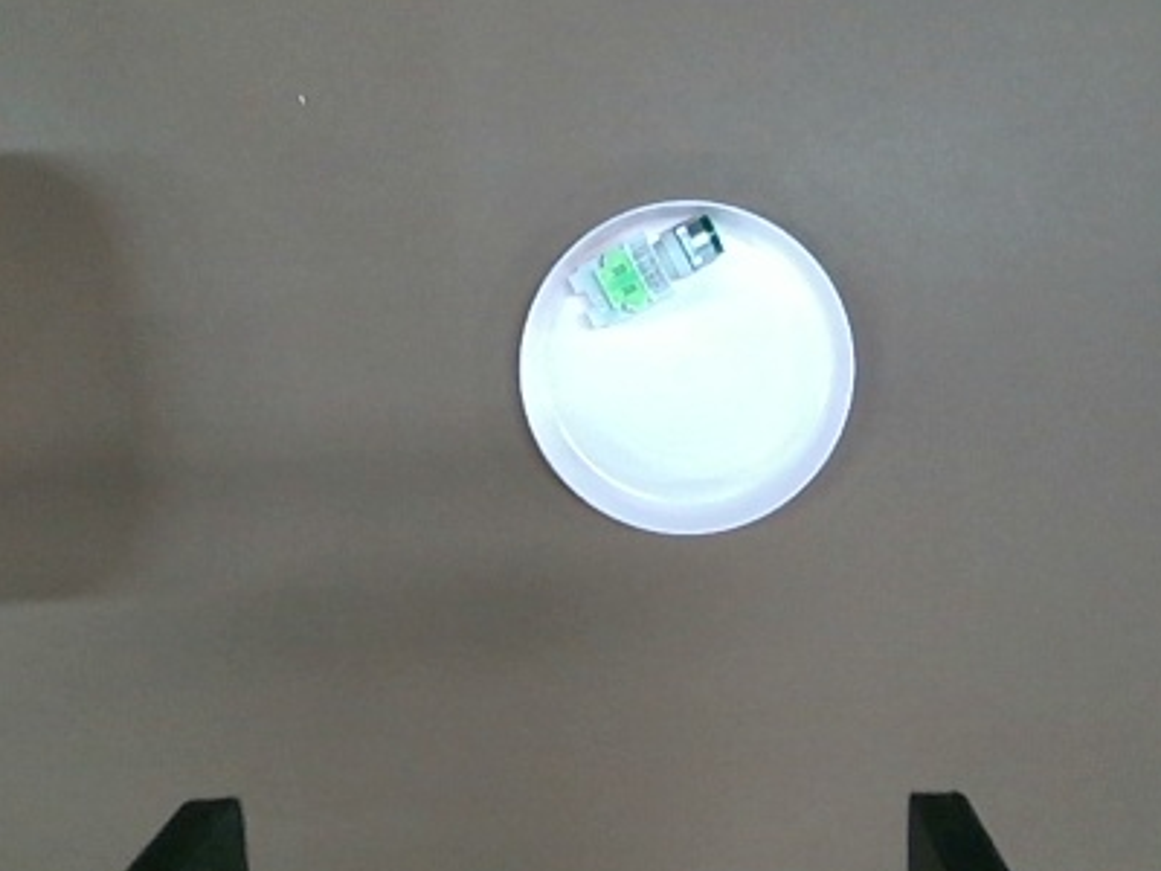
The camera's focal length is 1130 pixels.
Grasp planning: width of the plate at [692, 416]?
18.6 centimeters
